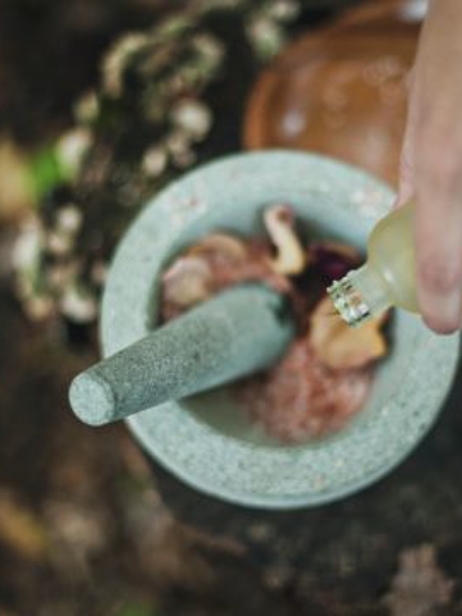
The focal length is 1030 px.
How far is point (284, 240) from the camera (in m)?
0.481
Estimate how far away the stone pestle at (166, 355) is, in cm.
42.3
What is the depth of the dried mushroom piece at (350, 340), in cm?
47.2
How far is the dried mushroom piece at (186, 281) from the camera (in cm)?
48.2
